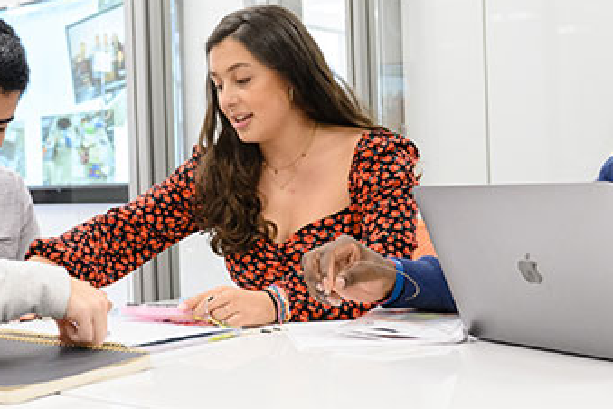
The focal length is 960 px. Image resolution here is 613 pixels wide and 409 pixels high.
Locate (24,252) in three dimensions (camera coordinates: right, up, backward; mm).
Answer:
(-716, -121, -2401)

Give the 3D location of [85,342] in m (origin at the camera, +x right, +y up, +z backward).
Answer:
(-0.31, -0.19, -1.32)

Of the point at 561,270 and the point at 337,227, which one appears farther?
the point at 337,227

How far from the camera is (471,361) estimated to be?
1271mm

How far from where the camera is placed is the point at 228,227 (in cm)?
221

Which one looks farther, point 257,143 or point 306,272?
point 257,143

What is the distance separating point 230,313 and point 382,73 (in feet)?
7.57

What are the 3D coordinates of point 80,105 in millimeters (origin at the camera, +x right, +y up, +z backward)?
(-863, 376, -3613)

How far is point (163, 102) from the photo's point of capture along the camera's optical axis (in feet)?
11.5

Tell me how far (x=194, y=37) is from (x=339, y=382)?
264 centimetres

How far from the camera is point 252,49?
2.27 meters

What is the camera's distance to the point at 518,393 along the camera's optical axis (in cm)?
106

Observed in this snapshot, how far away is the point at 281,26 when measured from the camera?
231 centimetres

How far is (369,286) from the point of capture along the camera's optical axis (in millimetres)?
1663

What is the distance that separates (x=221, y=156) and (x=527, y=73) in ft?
5.18

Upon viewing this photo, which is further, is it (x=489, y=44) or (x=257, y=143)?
(x=489, y=44)

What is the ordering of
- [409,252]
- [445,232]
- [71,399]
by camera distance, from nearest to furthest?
[71,399] → [445,232] → [409,252]

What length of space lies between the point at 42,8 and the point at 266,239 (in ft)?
6.14

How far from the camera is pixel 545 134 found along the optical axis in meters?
3.46

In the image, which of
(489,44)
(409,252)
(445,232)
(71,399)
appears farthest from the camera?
(489,44)

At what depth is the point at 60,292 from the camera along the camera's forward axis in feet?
4.16

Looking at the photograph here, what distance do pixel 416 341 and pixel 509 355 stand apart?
0.16 m

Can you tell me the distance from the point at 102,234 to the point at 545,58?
1897 millimetres
